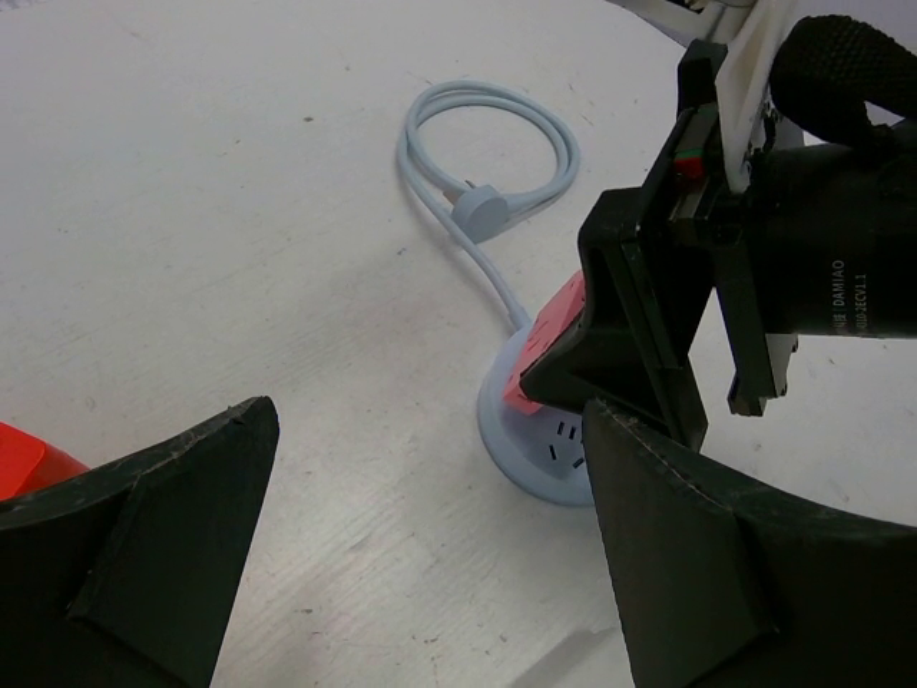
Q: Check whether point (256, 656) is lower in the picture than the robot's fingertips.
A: yes
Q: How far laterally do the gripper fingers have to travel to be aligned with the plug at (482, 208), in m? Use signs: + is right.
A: 0.026
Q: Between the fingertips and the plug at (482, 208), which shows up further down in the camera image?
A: the fingertips
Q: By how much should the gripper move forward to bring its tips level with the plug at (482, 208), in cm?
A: 21.3
